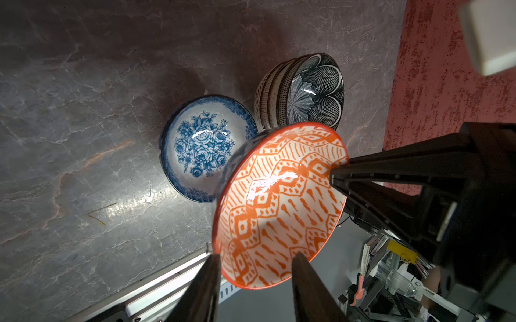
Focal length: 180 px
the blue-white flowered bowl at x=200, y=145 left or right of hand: Left.
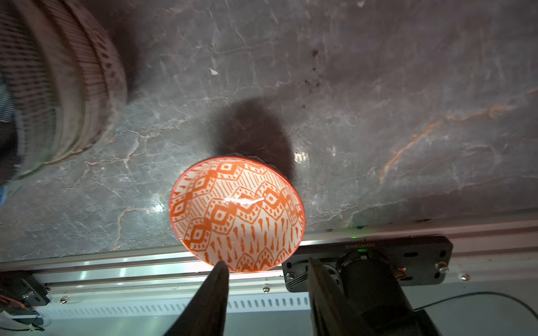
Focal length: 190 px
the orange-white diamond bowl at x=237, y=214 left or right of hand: Left.
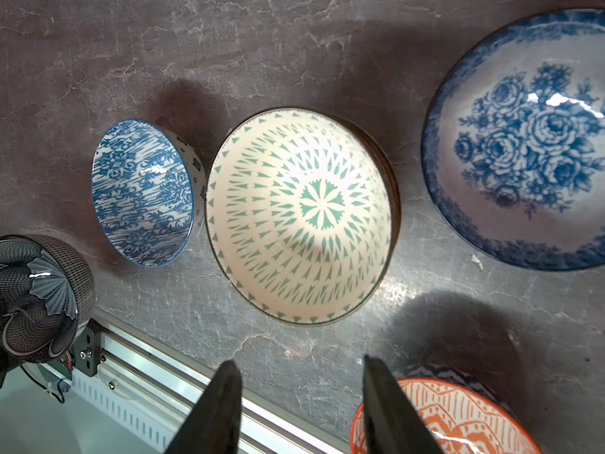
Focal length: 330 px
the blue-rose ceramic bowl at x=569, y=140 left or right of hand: Right.
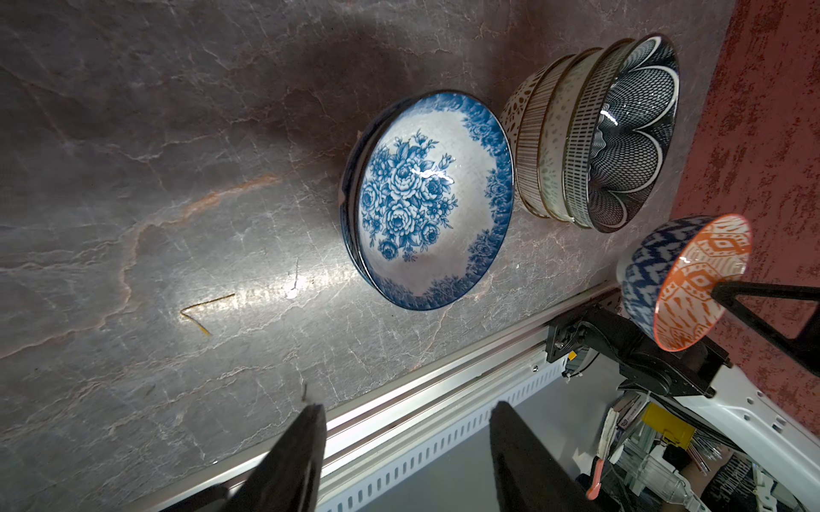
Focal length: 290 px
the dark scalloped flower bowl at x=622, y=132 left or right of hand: Right.
